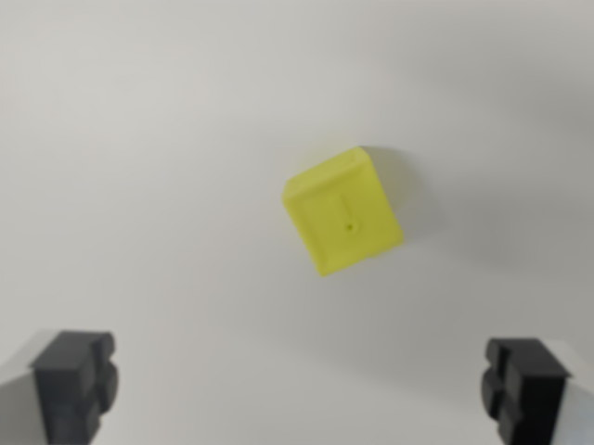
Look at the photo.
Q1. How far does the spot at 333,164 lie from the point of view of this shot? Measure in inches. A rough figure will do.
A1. about 11 inches

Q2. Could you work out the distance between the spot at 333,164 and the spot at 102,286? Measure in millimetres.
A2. about 184 millimetres

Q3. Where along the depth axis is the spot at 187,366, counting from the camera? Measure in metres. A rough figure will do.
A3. about 0.35 metres

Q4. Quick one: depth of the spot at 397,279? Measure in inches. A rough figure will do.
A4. about 13 inches

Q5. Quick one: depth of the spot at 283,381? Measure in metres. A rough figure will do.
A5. about 0.35 metres

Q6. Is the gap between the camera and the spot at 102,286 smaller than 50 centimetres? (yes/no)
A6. yes

